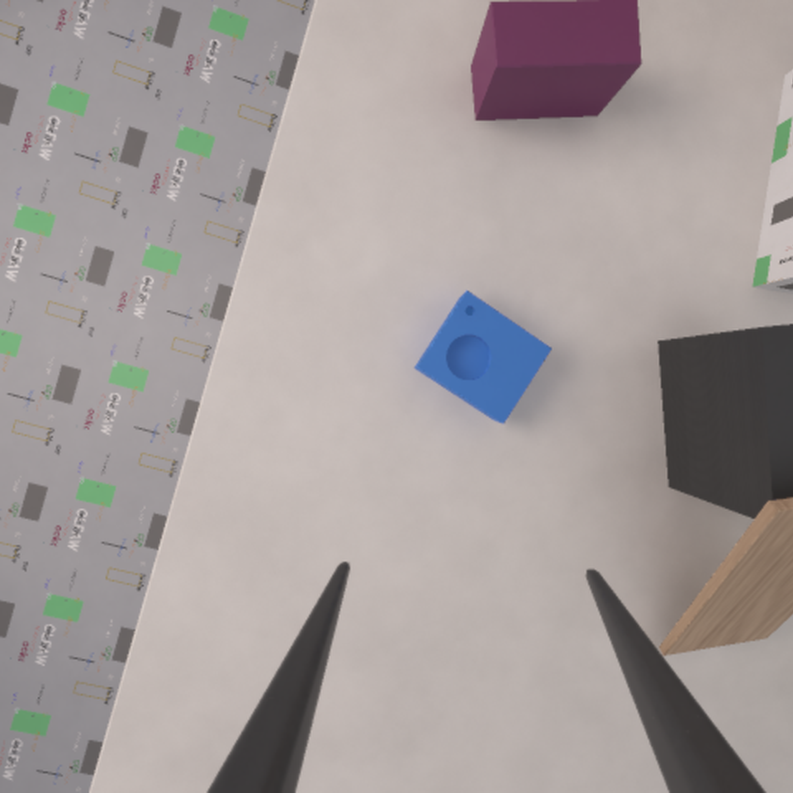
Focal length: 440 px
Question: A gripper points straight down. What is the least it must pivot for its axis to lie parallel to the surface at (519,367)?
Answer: 90°

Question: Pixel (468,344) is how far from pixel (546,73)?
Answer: 15 cm

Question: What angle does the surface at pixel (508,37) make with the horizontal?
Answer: 0°

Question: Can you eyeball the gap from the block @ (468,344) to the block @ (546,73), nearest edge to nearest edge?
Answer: 11 cm

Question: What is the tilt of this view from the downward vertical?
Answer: 4°

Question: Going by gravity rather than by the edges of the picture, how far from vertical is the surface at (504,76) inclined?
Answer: 0°

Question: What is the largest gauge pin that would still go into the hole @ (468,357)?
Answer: 3 cm

